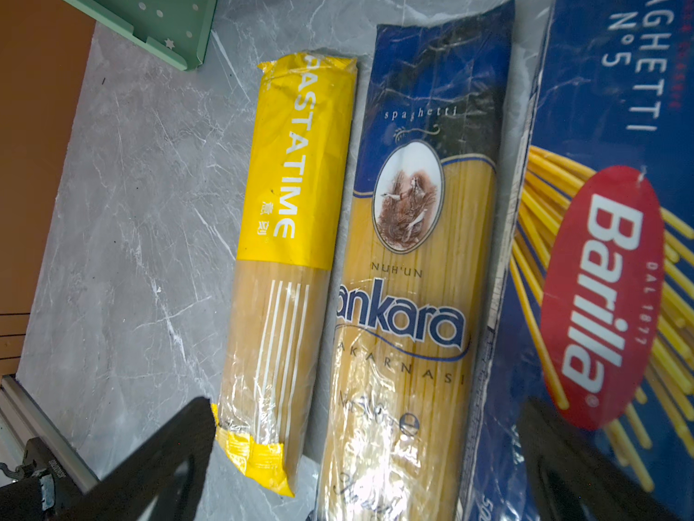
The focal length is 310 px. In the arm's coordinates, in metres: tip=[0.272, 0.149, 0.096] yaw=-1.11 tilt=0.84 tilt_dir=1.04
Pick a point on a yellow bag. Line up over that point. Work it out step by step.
Yellow bag: pixel (308, 83)
Going straight down, the gripper lands at: (432, 375)
Error right in the image ~ -0.082 m
Error up in the image ~ 0.172 m
Image right, in the arm's axes = (cos(yaw), sin(yaw)) = (cos(-1.11), sin(-1.11)) = (0.445, -0.896)
Image up, in the arm's axes = (-sin(yaw), cos(yaw)) = (0.896, 0.445)
Move = error right * image right + error up * image up = -0.082 * (0.445, -0.896) + 0.172 * (0.896, 0.445) = (0.118, 0.150) m
Target = tip + move = (0.272, 0.149) + (0.118, 0.150) = (0.390, 0.299) m
Distance to move = sqrt(0.118**2 + 0.150**2) = 0.191 m
Already lined up (within 0.02 m)? 0.191 >= 0.02, so no
